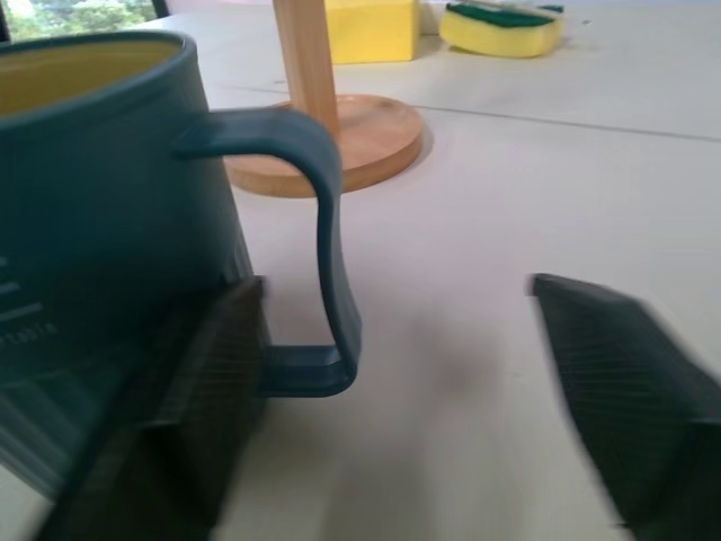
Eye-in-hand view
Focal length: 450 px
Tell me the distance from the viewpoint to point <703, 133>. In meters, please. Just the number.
0.254
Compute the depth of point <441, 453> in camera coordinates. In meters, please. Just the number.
0.119
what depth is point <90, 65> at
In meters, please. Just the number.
0.107
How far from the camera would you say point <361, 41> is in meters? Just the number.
0.399
